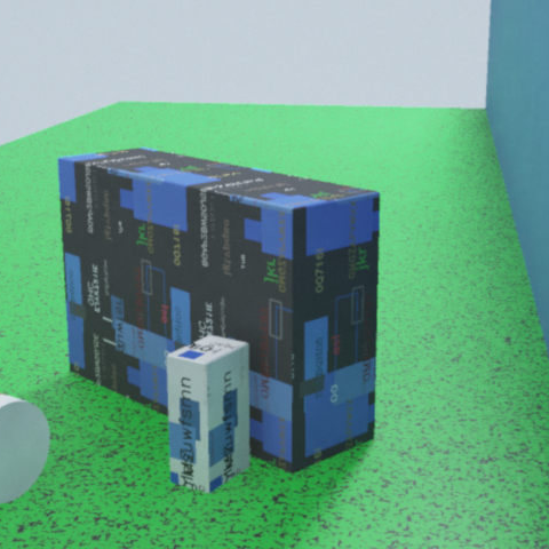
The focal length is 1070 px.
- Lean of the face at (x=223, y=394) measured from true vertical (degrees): 0 degrees
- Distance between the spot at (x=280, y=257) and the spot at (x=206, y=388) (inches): 3 inches
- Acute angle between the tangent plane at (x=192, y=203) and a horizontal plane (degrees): 90 degrees
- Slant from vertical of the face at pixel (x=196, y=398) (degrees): 0 degrees
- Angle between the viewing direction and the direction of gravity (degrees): 75 degrees
